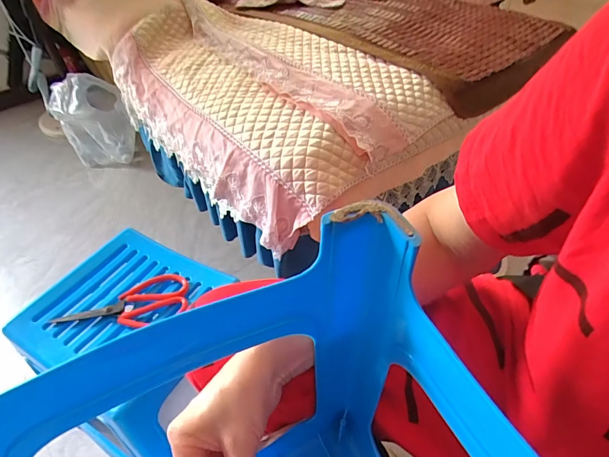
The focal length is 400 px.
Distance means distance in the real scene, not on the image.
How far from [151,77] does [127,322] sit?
0.651 metres

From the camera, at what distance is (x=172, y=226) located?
1231 mm

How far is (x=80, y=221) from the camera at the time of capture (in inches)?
49.64

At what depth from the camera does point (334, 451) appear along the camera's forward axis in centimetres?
43.5

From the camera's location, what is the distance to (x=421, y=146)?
83.0 cm

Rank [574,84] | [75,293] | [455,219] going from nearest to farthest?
[574,84], [455,219], [75,293]

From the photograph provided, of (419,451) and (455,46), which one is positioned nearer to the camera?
(419,451)

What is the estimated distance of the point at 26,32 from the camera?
1.477m

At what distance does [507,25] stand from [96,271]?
1.220m

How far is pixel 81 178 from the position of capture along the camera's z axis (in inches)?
56.76

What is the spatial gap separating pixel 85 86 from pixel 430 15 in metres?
1.109

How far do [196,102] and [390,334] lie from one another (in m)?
0.736

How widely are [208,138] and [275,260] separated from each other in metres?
0.288

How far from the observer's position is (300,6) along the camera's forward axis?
1283mm

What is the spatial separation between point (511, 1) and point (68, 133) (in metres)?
1.678

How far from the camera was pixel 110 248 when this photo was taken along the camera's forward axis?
2.364 feet

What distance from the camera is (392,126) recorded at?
0.776 metres

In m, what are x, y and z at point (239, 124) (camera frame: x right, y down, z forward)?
(-0.126, -0.203, 0.772)

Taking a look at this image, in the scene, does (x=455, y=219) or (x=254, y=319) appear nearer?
(x=254, y=319)

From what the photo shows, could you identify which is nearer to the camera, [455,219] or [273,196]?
[455,219]

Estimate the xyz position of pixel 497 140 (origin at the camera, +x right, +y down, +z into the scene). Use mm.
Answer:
(141, -64, 289)

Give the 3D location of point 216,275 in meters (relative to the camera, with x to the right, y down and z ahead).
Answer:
(-0.147, 0.079, 0.667)

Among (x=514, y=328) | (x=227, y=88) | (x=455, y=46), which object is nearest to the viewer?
(x=514, y=328)
